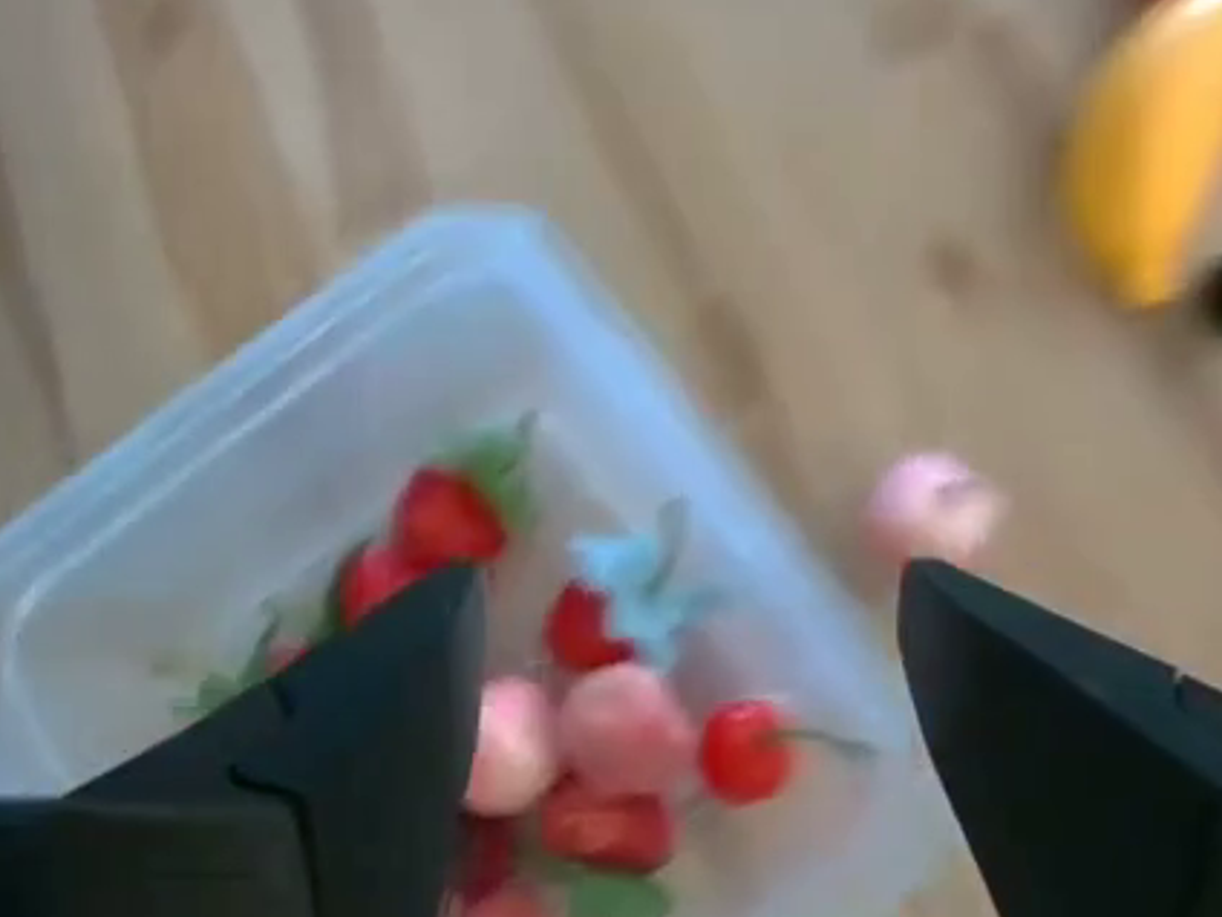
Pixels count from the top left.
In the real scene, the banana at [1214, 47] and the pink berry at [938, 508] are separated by 13.9 cm, point to point.
